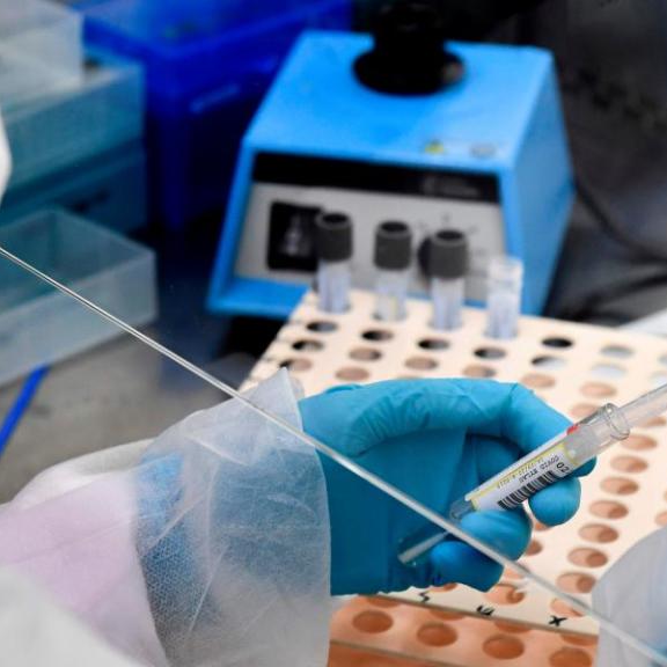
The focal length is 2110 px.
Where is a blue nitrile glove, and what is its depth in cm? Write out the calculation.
Location: (431, 473)
Endpoints: (329, 507), (567, 426)
Size in the image = sqrt((567 - 329)^2 + (507 - 426)^2) = 251 px
True size: about 10.2 cm
Distance from the camera = focal length * true size / size in the image = 2110 * 10.2 / 251 = 85.7 cm
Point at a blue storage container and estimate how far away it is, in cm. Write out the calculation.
Location: (75, 121)
Endpoints: (13, 159), (141, 80)
Size in the image = sqrt((141 - 13)^2 + (159 - 80)^2) = 150 px
True size: about 8.1 cm
Distance from the camera = focal length * true size / size in the image = 2110 * 8.1 / 150 = 113.9 cm
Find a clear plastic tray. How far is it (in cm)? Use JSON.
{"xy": [43, 312], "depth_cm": 109.1}
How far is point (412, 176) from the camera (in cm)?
107.5
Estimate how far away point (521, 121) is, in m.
1.092
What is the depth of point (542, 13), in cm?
116.7
